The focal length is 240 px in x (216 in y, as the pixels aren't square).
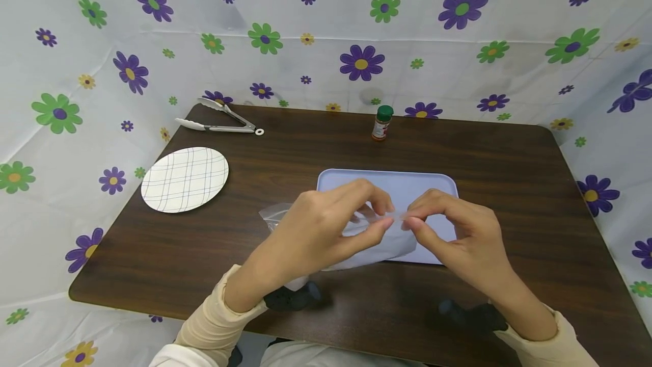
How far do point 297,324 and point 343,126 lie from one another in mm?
528

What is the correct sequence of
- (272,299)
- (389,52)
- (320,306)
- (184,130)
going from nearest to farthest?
1. (272,299)
2. (320,306)
3. (389,52)
4. (184,130)

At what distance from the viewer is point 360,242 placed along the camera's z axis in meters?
0.198

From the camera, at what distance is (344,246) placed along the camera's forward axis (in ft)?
0.642

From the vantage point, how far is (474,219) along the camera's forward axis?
0.190 metres

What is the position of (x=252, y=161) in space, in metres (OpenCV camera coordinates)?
(-0.184, -0.061, 0.585)

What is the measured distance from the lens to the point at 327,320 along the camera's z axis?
40.4 cm

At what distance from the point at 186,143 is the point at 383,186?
528mm

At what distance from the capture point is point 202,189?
547 mm

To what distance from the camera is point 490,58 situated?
0.481 meters

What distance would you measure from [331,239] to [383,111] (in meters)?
0.440

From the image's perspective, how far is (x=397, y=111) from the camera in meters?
0.655

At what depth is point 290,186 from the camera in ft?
1.802

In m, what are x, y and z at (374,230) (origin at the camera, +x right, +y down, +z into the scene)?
(0.041, 0.044, 0.201)

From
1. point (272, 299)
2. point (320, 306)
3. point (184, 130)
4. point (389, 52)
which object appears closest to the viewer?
point (272, 299)

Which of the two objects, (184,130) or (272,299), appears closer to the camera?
(272,299)

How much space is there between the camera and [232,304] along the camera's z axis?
0.760 ft

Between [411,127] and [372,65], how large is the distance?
0.220m

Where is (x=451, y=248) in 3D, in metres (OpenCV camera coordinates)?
(0.107, 0.062, 0.204)

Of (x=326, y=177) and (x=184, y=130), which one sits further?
(x=184, y=130)

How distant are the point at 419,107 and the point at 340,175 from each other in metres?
0.321

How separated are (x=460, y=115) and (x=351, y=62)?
1.114ft
